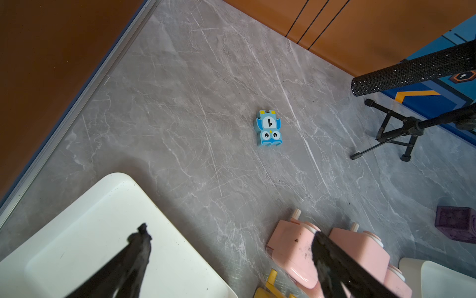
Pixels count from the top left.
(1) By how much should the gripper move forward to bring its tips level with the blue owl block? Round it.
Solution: Approximately 26 centimetres.
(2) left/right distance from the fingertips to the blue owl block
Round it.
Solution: Should be 7 centimetres right.
